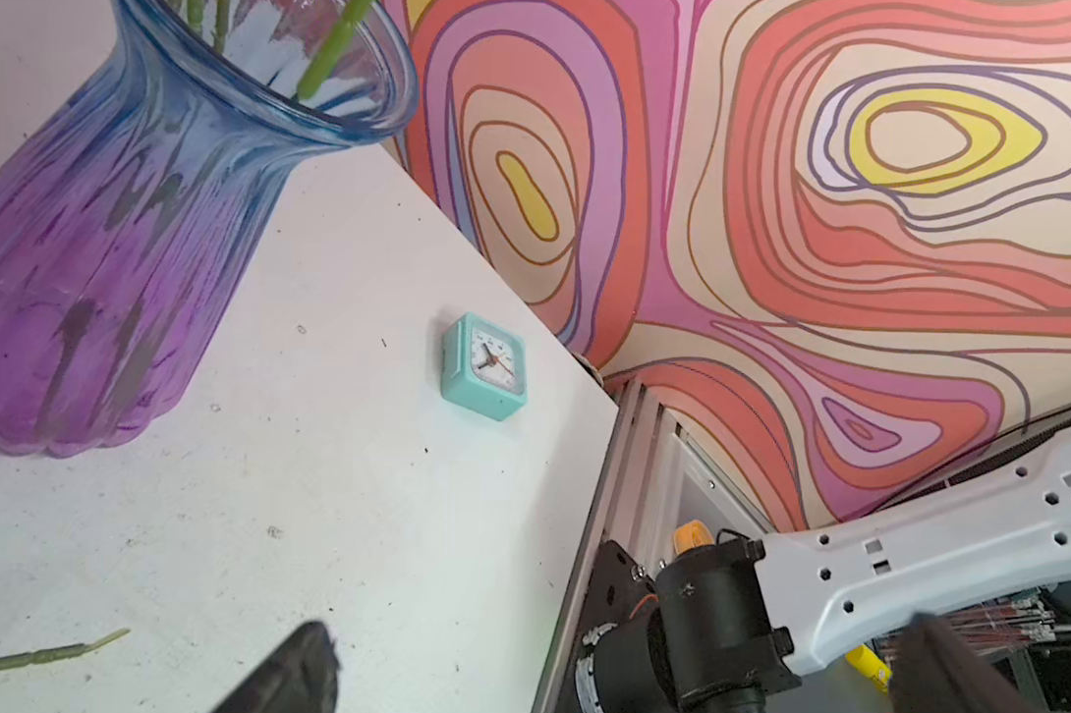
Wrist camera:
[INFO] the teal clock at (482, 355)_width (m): 0.068
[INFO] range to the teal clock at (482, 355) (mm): 499
